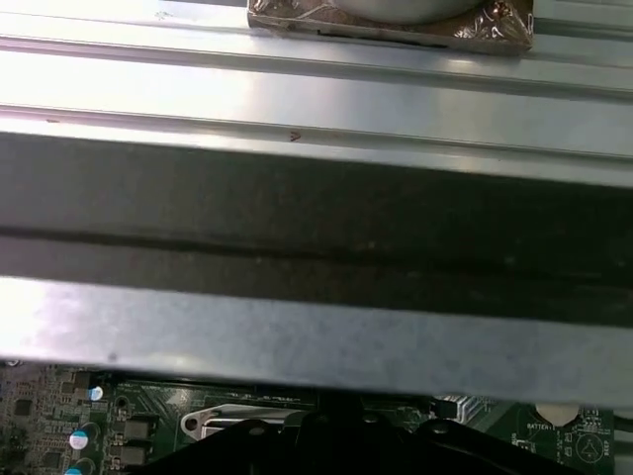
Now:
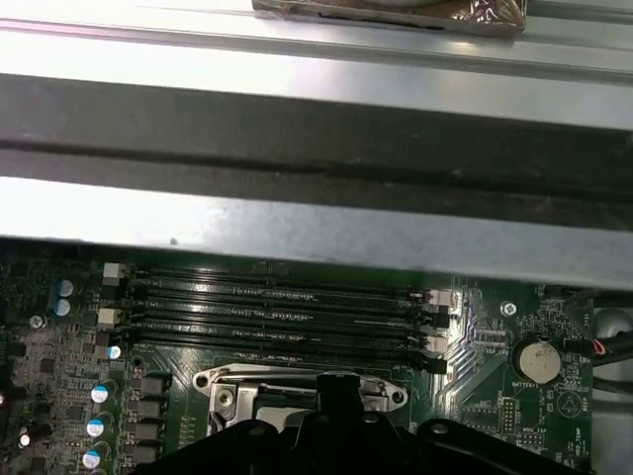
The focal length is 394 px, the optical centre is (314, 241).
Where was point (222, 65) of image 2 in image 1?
[216, 84]
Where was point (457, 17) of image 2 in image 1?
[461, 35]
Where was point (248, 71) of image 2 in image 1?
[244, 91]
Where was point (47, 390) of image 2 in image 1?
[23, 434]
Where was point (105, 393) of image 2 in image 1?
[85, 439]
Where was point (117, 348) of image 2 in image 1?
[99, 389]
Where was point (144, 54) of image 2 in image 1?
[136, 73]
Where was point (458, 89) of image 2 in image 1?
[463, 109]
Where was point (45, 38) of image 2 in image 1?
[33, 56]
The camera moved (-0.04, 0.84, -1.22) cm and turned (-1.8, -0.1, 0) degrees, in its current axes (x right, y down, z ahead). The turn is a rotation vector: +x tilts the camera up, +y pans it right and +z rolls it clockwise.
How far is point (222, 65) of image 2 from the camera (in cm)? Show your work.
Same point in image 1: (216, 84)
Lens distortion: small
Without the rotation = (216, 84) rotated by (1.8, 0.1, 0) degrees = (215, 70)
Disparity in x = 215 - 222 = -7 px, too small to triangulate
Estimated depth ~ 22.8 cm
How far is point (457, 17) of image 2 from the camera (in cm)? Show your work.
Same point in image 1: (461, 35)
Lens distortion: small
Without the rotation = (461, 35) rotated by (1.8, 0.1, 0) degrees = (464, 19)
Disparity in x = 464 - 457 = 7 px, too small to triangulate
Estimated depth ~ 22.3 cm
